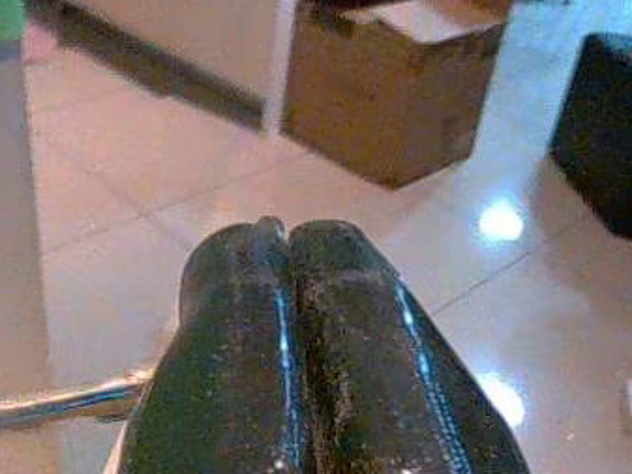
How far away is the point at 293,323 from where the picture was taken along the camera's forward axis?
7.3 cm

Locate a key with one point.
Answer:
(32,409)

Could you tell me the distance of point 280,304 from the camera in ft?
0.241

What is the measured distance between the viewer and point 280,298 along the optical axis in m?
0.074

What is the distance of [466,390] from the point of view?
2.63 inches

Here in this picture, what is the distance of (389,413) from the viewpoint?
2.48 inches

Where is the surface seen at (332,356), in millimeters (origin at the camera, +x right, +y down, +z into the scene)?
(1, 11, 69)

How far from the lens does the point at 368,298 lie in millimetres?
74

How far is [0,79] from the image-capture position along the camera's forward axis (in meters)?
0.508

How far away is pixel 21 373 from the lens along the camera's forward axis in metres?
0.657
